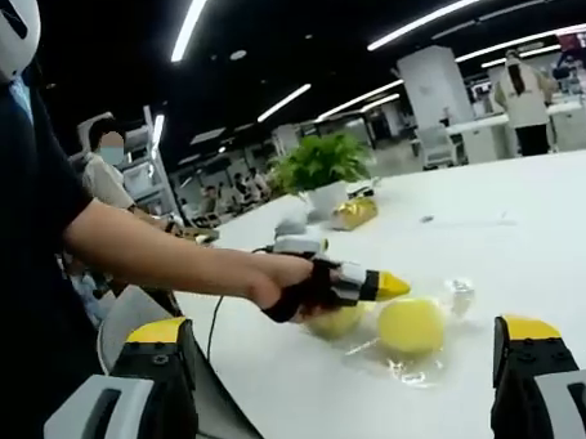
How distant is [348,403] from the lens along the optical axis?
0.812ft

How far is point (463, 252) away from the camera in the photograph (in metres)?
0.43

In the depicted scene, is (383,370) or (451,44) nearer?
(383,370)

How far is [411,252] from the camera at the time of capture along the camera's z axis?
52.0 centimetres

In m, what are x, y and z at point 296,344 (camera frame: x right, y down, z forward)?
(0.000, 0.194, 0.394)

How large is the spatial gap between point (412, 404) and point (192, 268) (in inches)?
10.84

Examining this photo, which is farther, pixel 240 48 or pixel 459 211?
pixel 240 48

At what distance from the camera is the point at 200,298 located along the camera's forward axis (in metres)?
0.74

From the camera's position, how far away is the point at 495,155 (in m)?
2.38

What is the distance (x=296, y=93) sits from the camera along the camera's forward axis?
507.4cm

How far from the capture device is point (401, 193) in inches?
39.33

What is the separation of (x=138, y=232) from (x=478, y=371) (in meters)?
0.40

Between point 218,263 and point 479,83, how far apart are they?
21.029 ft

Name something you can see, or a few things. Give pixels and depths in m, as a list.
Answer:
- potted plant [320, 166]: 0.934 m
- round yellow block [414, 328]: 0.269 m
- paler yellow-green block [332, 323]: 0.374 m

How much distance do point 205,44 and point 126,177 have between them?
2.03 meters

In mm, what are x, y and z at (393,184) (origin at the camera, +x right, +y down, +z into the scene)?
(466, -162, 1203)

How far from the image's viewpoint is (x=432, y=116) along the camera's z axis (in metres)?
4.70

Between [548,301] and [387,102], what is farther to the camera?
[387,102]
